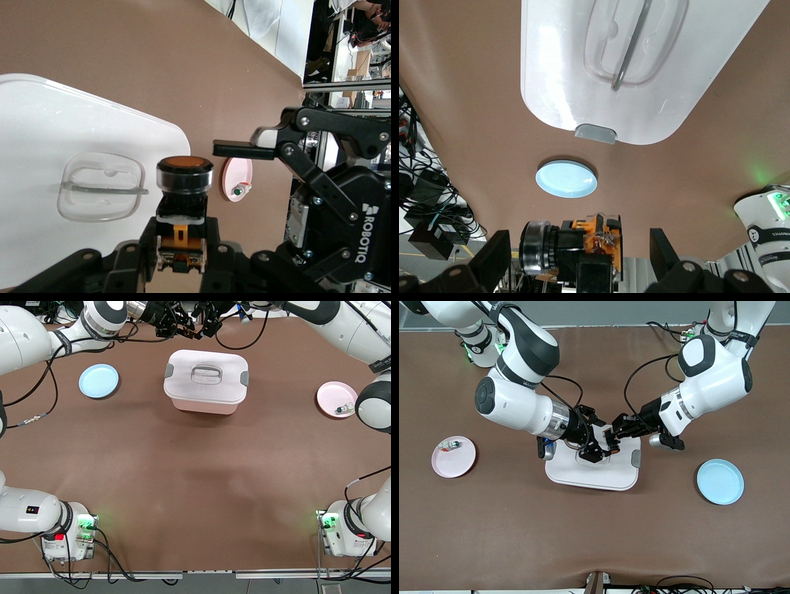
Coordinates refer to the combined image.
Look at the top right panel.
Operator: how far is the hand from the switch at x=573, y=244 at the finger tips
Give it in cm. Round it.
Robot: The fingertips are 4 centimeters from the switch at x=573, y=244.
